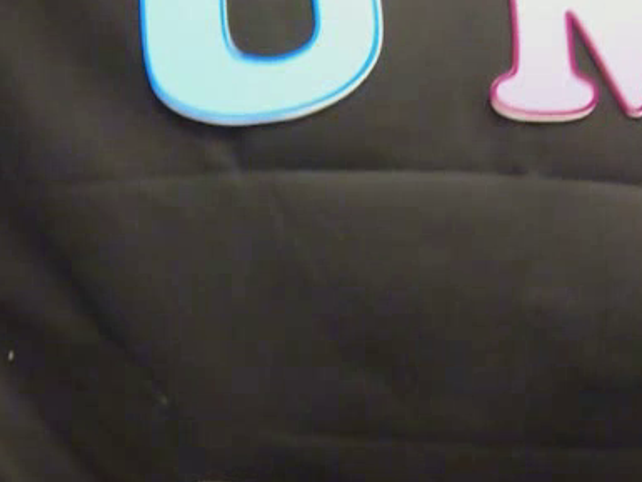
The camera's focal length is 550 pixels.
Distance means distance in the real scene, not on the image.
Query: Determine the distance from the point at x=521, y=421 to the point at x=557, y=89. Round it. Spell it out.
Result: forty-six centimetres
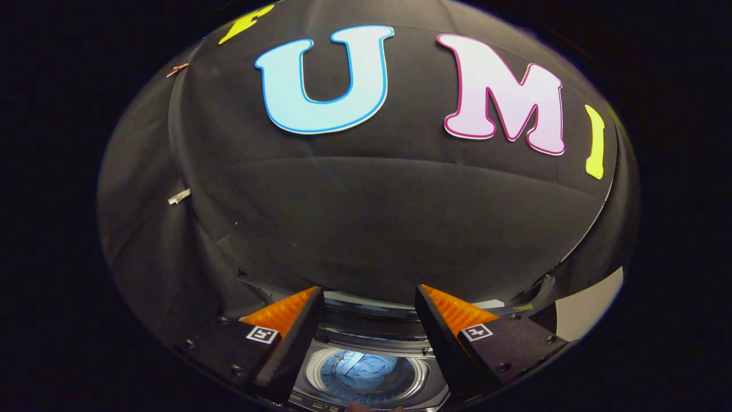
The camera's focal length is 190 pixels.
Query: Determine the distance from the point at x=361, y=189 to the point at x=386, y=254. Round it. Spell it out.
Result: twenty-seven centimetres
